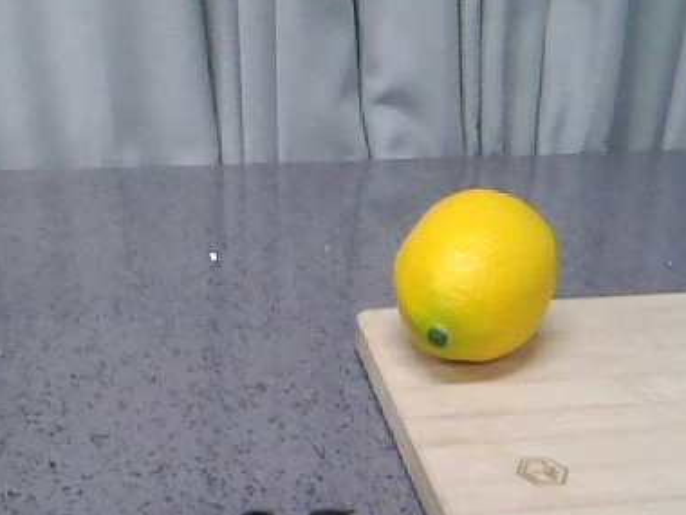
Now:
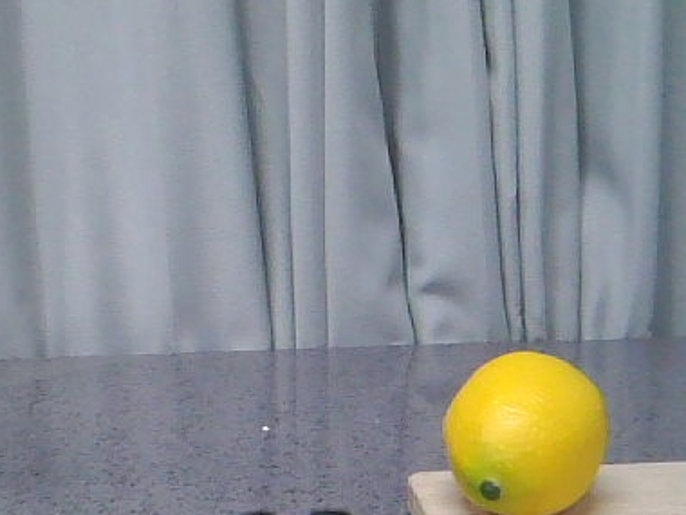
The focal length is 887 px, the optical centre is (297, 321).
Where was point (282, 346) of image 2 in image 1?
[230, 160]
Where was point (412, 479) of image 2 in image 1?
[360, 318]
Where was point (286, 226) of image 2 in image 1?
[232, 28]
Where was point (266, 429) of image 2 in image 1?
[213, 256]
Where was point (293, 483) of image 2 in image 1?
[241, 318]
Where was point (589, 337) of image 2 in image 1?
[545, 150]
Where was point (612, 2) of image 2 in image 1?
out of view
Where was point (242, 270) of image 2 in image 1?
[186, 77]
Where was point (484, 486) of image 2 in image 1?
[432, 333]
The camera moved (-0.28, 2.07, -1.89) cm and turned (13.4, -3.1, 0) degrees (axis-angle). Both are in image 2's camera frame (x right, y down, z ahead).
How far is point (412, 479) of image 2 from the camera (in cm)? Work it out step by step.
Match in image 1: (360, 318)
Lens distortion: small
With the camera's turn undone = (360, 318) rotated by (-13.4, 3.1, 0) degrees = (411, 530)
Parallax in y = 530 − 479 = 51 px
Pixels from centre = 530 − 321 = 209 px
Depth = (focal length × move down − pixels from centre × move ahead) ÷ parallax = (887 × 2.07 − 209 × (-1.89)) ÷ 51 = (1836.09 − (-395.01)) ÷ 51 = 2231.1 ÷ 51 = 43.7 cm
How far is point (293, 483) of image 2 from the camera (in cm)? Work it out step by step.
Match in image 1: (241, 318)
Lens distortion: small
With the camera's turn undone = (241, 318) rotated by (-13.4, 3.1, 0) degrees = (288, 529)
Parallax in y = 529 − 483 = 46 px
Pixels from centre = 529 − 321 = 208 px
Depth = (focal length × move down − pixels from centre × move ahead) ÷ parallax = (887 × 2.07 − 208 × (-1.89)) ÷ 46 = (1836.09 − (-393.12)) ÷ 46 = 2229.21 ÷ 46 = 48.5 cm
